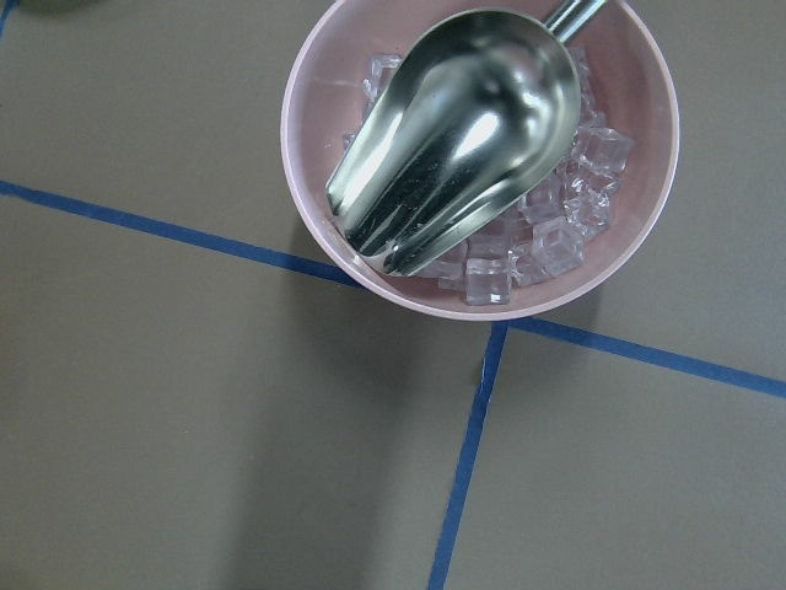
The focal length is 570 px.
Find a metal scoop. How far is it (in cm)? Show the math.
Position in the image: (473, 122)
Opposite edges: (399, 68), (546, 175)
Size in pixels = √((546 - 399)² + (175 - 68)²) = 182 px
Real size ≈ 9.6 cm
Depth = focal length · real size / size in pixels = 570 · 9.6 / 182 = 30.1 cm
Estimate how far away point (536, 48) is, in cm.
28.8
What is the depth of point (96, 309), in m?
0.38
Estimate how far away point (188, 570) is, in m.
0.36
